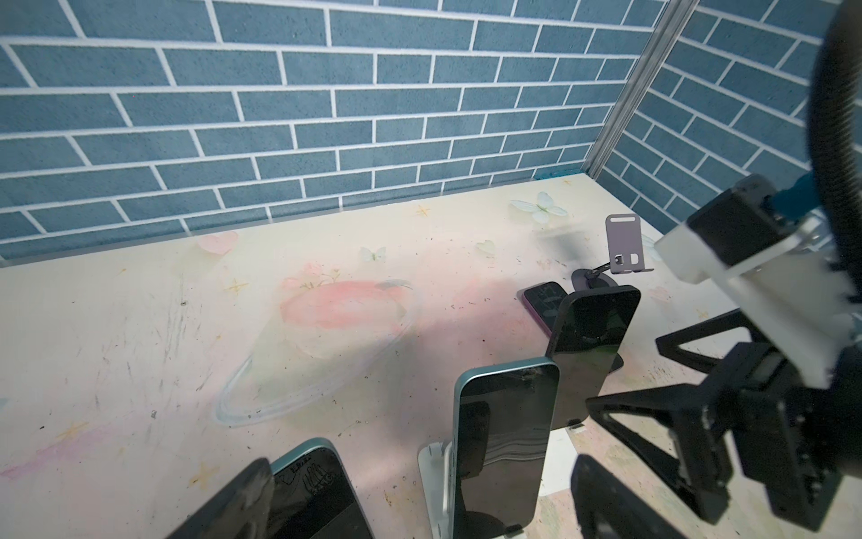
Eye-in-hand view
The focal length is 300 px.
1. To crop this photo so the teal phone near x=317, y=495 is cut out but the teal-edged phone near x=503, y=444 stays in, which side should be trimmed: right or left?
Left
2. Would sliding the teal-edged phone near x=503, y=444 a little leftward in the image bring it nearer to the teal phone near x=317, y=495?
Yes
